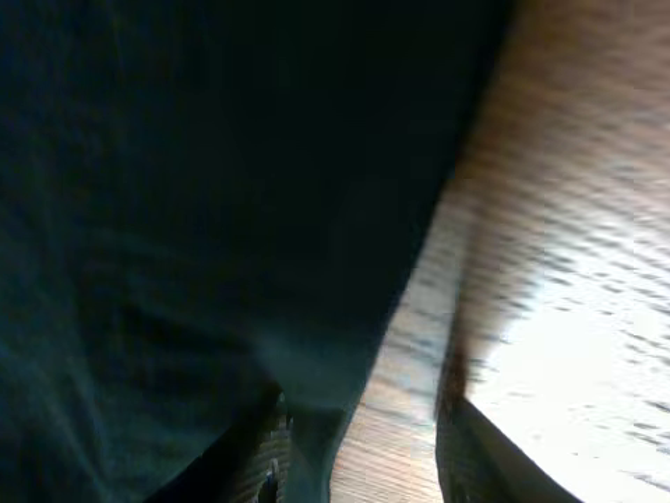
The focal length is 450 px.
**Question:** What depth does the camera see the brown wooden table at column 617, row 210 at (inches)?
**Answer:** 2.7 in.

**Question:** Which one is closer up, the spot at pixel column 60, row 358 or the spot at pixel column 78, row 99?
**Answer:** The spot at pixel column 78, row 99.

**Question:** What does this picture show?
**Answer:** A close-up view of dark fabric lying on a brown wood-grain surface, with the dark tips of a gripper at the bottom edge and a bright glare on the right.

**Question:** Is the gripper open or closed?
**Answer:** It is open.

